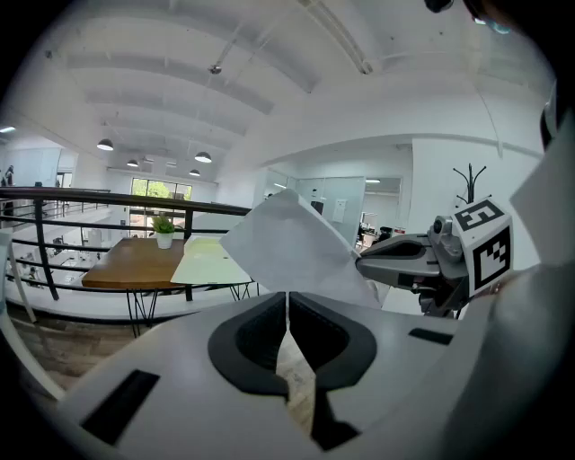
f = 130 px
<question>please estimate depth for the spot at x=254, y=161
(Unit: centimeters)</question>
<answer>Approximately 356.1 centimeters</answer>
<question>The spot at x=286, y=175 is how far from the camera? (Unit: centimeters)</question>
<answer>Approximately 464.0 centimeters</answer>
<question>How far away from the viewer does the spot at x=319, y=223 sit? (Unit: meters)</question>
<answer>Approximately 0.155 meters</answer>
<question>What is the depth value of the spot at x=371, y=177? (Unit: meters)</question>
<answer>Approximately 3.082 meters</answer>
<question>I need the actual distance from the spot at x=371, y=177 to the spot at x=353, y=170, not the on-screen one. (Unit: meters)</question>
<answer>Approximately 0.567 meters</answer>
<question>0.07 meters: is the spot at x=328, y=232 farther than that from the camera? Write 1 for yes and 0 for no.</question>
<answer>1</answer>
